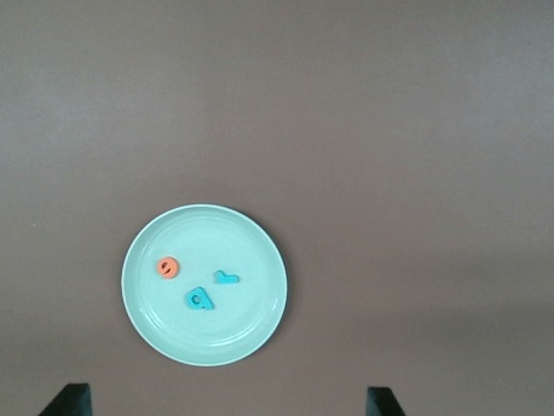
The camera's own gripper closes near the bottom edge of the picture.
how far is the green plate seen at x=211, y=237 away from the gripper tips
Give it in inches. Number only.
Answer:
16.2
